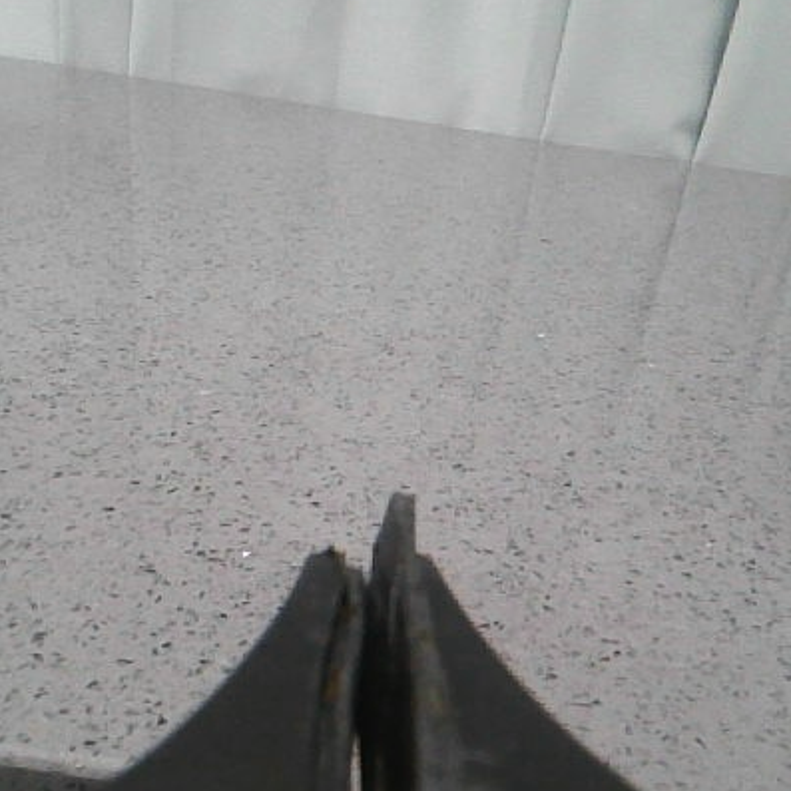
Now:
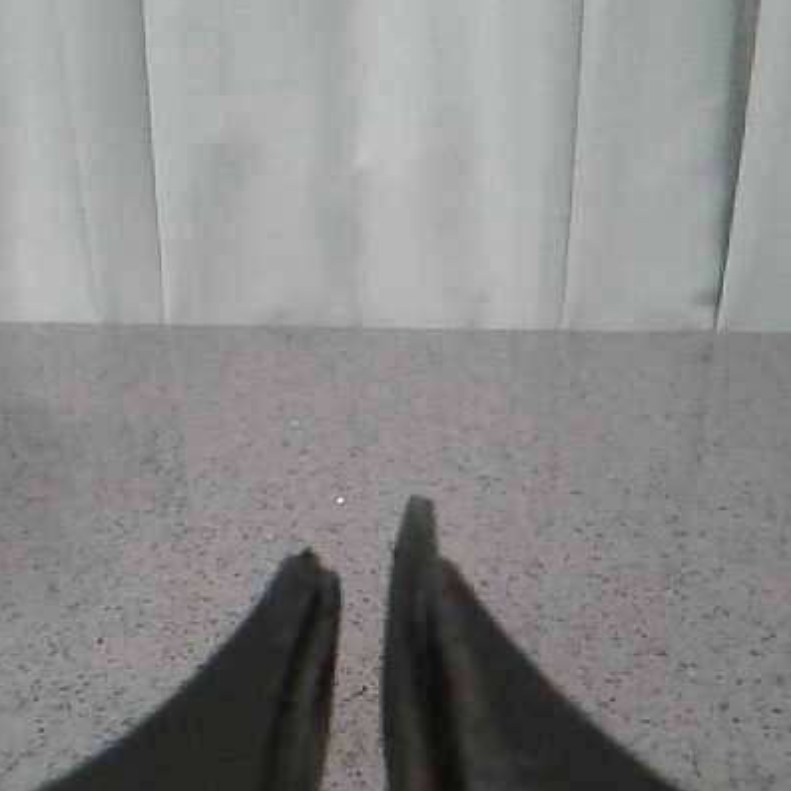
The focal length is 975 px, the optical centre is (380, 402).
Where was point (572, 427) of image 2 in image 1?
[546, 203]
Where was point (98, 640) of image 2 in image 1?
[41, 270]
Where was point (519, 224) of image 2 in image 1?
[513, 17]
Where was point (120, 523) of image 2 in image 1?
[70, 198]
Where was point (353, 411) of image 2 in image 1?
[323, 162]
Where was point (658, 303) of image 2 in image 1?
[640, 125]
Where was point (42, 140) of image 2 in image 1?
out of view
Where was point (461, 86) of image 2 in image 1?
out of view
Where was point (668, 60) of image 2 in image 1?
out of view
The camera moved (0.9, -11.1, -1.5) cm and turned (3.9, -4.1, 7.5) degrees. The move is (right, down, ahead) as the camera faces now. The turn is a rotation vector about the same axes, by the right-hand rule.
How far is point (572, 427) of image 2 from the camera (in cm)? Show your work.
Match in image 1: (546, 203)
Lens distortion: small
With the camera's turn undone = (546, 203) rotated by (-3.9, 4.1, -7.5) degrees = (593, 244)
Shift in y = 244 − 427 = -183 px
Pixels from centre = 244 − 402 = -158 px
Depth = (focal length × move down − pixels from centre × move ahead) / shift = (975 × (-11.1) − (-158) × (-1.5)) / (-183) = (-10822.5 − 237) / (-183) = -11059.5 / (-183) = 60.4 cm
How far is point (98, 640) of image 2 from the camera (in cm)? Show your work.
Match in image 1: (41, 270)
Lens distortion: small
With the camera's turn undone = (41, 270) rotated by (-3.9, 4.1, -7.5) degrees = (109, 379)
Shift in y = 379 − 640 = -261 px
Pixels from centre = 379 − 402 = -23 px
Depth = (focal length × move down − pixels from centre × move ahead) / shift = (975 × (-11.1) − (-23) × (-1.5)) / (-261) = (-10822.5 − 34.5) / (-261) = -10857 / (-261) = 41.6 cm
